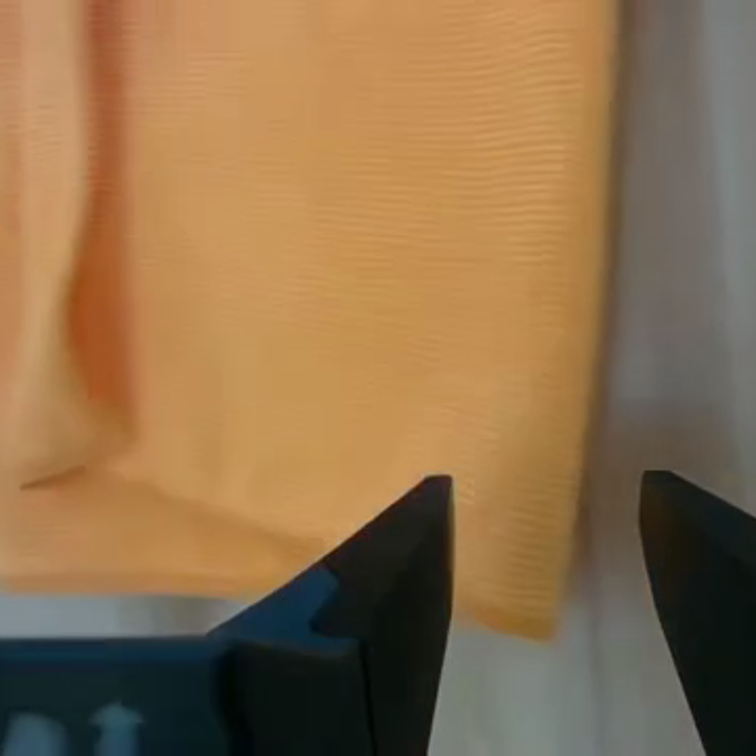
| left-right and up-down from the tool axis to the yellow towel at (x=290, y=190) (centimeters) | left: 5.7; up: 4.4 |
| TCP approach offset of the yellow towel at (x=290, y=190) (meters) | 0.075 |
